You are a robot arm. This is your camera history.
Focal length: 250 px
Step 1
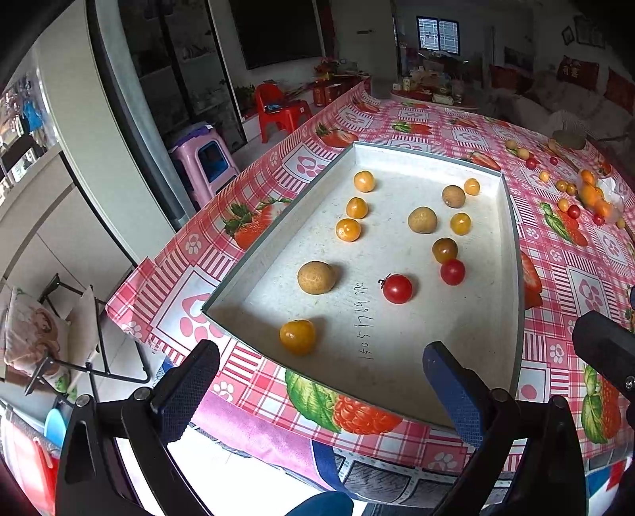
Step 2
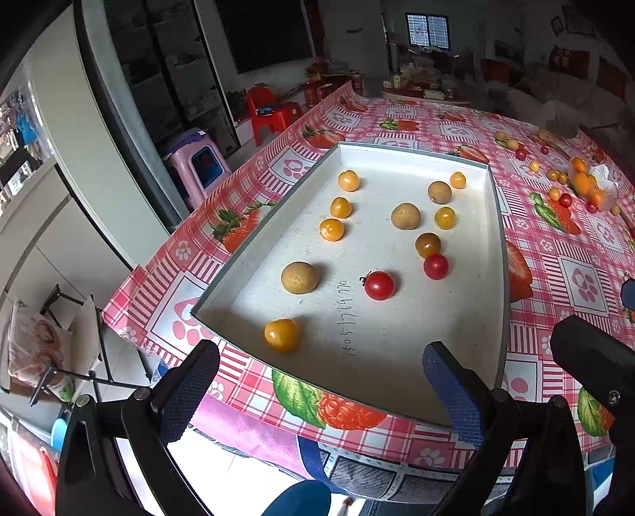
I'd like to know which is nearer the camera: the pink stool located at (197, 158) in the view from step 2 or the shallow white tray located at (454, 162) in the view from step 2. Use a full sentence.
Of the pink stool located at (197, 158) in the view from step 2 and the shallow white tray located at (454, 162) in the view from step 2, the shallower in depth is the shallow white tray.
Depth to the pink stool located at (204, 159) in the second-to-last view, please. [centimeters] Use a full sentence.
From the lens, the pink stool located at (204, 159) in the second-to-last view is about 120.4 cm away.
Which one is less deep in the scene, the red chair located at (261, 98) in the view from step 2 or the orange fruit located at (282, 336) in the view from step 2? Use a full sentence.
Weighing the red chair located at (261, 98) in the view from step 2 against the orange fruit located at (282, 336) in the view from step 2 for camera distance, the nearer is the orange fruit.
